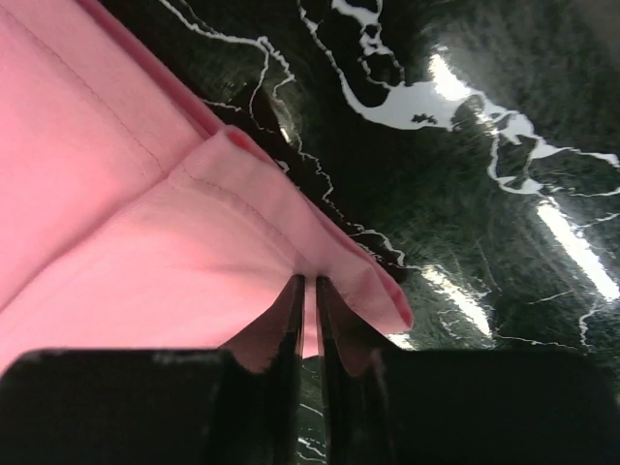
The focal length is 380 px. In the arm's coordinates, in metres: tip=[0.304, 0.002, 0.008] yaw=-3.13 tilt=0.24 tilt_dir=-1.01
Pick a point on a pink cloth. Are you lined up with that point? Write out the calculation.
Pink cloth: at (153, 232)
Where the gripper would land: (309, 286)
Gap right in the picture ≈ -0.056 m
Gap up in the picture ≈ 0.025 m
Picture right, in the arm's axes = (cos(yaw), sin(yaw)) = (cos(-3.13), sin(-3.13)) = (-1.000, -0.012)
Picture up, in the arm's axes = (-sin(yaw), cos(yaw)) = (0.012, -1.000)
Move = gap right * picture right + gap up * picture up = -0.056 * (-1.000, -0.012) + 0.025 * (0.012, -1.000) = (0.056, -0.024) m
New position = tip + move = (0.304, 0.002) + (0.056, -0.024) = (0.360, -0.022) m
Length of the move = sqrt(0.056^2 + (-0.024)^2) = 0.061 m
Lined up (within 0.02 m)? 0.061 >= 0.02, so no
